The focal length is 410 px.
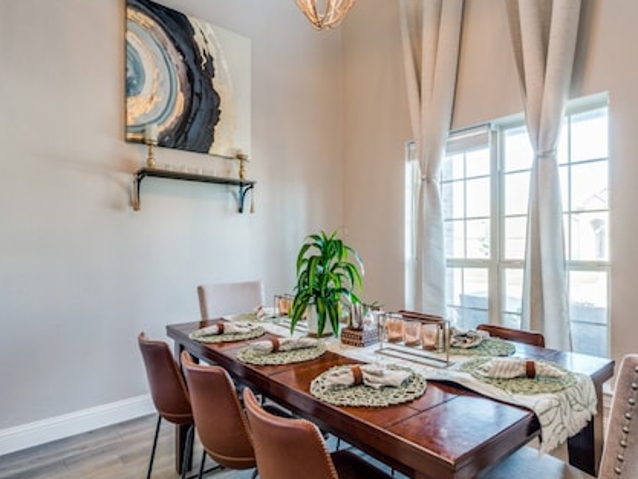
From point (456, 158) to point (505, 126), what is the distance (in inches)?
18.2

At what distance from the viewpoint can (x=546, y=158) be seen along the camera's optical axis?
8.04 ft

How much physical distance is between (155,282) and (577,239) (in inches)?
118

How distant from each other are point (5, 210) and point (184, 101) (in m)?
1.33

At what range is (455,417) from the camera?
1063 millimetres

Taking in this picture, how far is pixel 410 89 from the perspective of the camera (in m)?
3.37

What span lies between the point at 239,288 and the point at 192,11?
219 centimetres

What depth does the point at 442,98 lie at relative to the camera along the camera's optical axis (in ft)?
10.2

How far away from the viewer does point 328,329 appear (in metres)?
2.08

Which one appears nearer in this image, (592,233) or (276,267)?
(592,233)

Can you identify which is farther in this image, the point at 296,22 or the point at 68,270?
the point at 296,22

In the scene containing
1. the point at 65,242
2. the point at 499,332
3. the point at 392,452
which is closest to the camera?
the point at 392,452

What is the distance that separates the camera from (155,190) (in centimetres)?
320

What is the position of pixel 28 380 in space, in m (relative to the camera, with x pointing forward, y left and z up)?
(2.76, 1.75, -0.87)

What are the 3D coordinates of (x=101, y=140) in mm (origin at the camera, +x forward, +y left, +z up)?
(3013, 1433, 667)

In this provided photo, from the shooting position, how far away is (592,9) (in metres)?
2.33

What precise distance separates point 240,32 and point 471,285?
2.86 meters

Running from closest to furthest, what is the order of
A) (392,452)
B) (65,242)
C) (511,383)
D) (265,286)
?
(392,452) < (511,383) < (65,242) < (265,286)

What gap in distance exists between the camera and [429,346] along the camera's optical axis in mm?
1654

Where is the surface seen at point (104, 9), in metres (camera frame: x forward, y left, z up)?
(3.04, 1.42, 1.55)

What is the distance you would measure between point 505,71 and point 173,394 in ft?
9.50

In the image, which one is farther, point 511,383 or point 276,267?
point 276,267

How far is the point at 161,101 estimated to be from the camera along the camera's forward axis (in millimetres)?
3177
